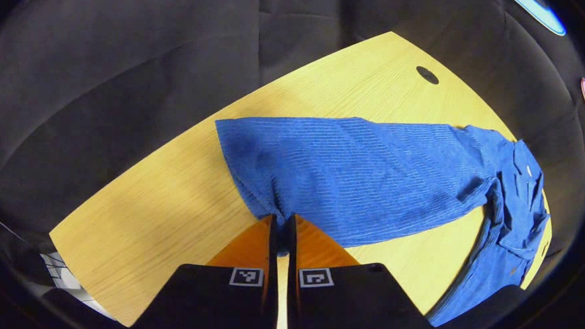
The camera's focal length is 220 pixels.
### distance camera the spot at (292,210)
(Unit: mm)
157 mm

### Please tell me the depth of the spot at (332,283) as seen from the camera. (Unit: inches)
2.7 in

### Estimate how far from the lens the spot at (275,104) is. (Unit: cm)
21.7 cm

